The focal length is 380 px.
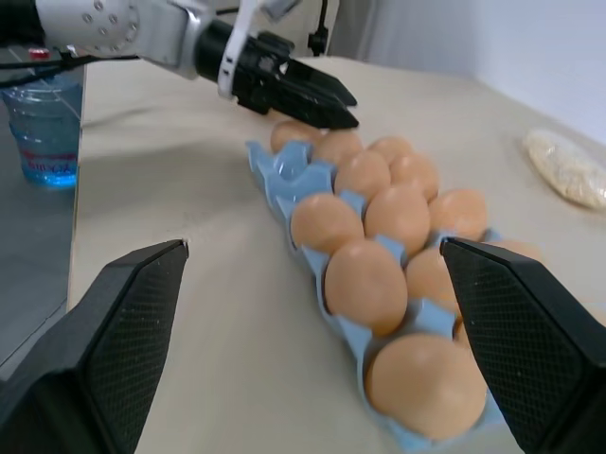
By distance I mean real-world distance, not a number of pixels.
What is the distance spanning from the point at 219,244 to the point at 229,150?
130 mm

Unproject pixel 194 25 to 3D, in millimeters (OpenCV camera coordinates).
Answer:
(-81, -156, 289)

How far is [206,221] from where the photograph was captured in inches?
10.10

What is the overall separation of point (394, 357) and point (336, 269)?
0.05m

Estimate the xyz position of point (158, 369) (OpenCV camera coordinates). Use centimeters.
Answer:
(-3.1, 3.2, 8.1)

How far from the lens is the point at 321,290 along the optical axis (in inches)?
7.81

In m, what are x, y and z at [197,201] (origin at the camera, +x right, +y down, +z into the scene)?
(-0.074, -0.017, 0.272)

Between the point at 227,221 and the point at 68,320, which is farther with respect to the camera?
the point at 227,221

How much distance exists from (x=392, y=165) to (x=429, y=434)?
0.20 metres

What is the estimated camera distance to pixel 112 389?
61mm

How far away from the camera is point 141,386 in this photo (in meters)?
0.07

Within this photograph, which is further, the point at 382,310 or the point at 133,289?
the point at 382,310

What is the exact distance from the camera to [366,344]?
0.17 m

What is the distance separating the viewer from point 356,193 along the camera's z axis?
26.4 cm

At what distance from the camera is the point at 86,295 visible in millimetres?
67

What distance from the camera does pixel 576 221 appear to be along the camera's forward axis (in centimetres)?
37.2

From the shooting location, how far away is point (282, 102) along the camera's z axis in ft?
0.99

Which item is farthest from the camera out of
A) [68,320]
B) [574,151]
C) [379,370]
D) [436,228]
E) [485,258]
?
[574,151]

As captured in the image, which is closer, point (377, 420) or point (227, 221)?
point (377, 420)

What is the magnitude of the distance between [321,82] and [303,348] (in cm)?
22.6

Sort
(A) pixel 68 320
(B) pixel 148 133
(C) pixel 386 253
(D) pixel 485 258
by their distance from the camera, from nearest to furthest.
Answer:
(A) pixel 68 320 → (D) pixel 485 258 → (C) pixel 386 253 → (B) pixel 148 133

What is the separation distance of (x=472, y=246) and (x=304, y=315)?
133 mm
